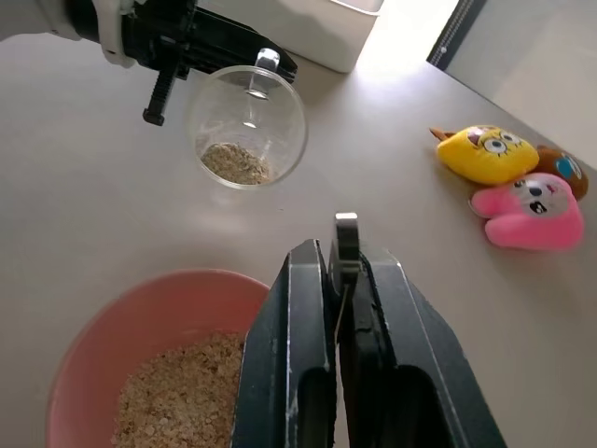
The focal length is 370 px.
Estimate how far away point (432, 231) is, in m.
0.373
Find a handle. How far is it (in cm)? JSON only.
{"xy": [345, 227], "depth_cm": 7.5}
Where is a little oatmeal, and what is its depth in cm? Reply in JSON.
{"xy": [234, 163], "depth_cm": 32.5}
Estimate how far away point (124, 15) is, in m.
0.215
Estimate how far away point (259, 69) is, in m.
0.232
